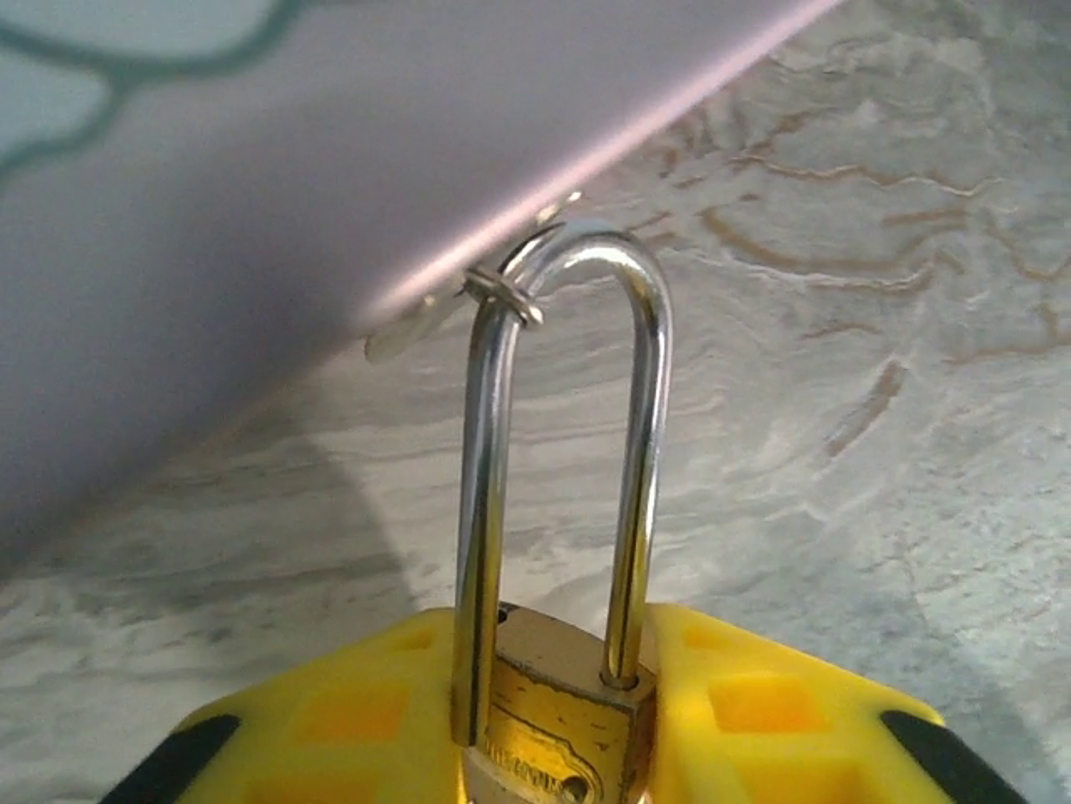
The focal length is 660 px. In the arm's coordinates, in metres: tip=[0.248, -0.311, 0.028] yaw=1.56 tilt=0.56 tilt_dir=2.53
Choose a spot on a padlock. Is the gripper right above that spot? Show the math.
Padlock: at (539, 729)
Where the gripper would land: (552, 650)
Offset right in the picture ≈ -0.008 m
Offset up in the picture ≈ -0.003 m
Picture right, in the arm's axes = (cos(yaw), sin(yaw)) = (cos(1.56), sin(1.56)) = (0.011, 1.000)
Picture up, in the arm's axes = (-sin(yaw), cos(yaw)) = (-1.000, 0.011)
Move = offset right * picture right + offset up * picture up = -0.008 * (0.011, 1.000) + (-0.003) * (-1.000, 0.011) = (0.003, -0.008) m
New position = tip + move = (0.248, -0.311) + (0.003, -0.008) = (0.251, -0.319) m
Length of the move = sqrt(0.003^2 + (-0.008)^2) = 0.009 m
Lined up (within 0.02 m)? 0.009 < 0.02, so yes
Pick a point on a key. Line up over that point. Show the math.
Key: at (407, 337)
Where the gripper would land: (552, 650)
Offset right in the picture ≈ -0.019 m
Offset up in the picture ≈ 0.045 m
Picture right, in the arm's axes = (cos(yaw), sin(yaw)) = (cos(1.56), sin(1.56)) = (0.011, 1.000)
Picture up, in the arm's axes = (-sin(yaw), cos(yaw)) = (-1.000, 0.011)
Move = offset right * picture right + offset up * picture up = -0.019 * (0.011, 1.000) + 0.045 * (-1.000, 0.011) = (-0.045, -0.019) m
New position = tip + move = (0.248, -0.311) + (-0.045, -0.019) = (0.203, -0.330) m
Length of the move = sqrt((-0.045)^2 + (-0.019)^2) = 0.049 m
Lined up already (within 0.02 m)? 0.049 >= 0.02, so no
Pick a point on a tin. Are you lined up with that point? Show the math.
Tin: at (251, 185)
Where the gripper would land: (552, 650)
Offset right in the picture ≈ -0.041 m
Offset up in the picture ≈ 0.064 m
Picture right, in the arm's axes = (cos(yaw), sin(yaw)) = (cos(1.56), sin(1.56)) = (0.011, 1.000)
Picture up, in the arm's axes = (-sin(yaw), cos(yaw)) = (-1.000, 0.011)
Move = offset right * picture right + offset up * picture up = -0.041 * (0.011, 1.000) + 0.064 * (-1.000, 0.011) = (-0.064, -0.040) m
New position = tip + move = (0.248, -0.311) + (-0.064, -0.040) = (0.184, -0.351) m
Length of the move = sqrt((-0.064)^2 + (-0.040)^2) = 0.075 m
Lined up (within 0.02 m)? 0.075 >= 0.02, so no
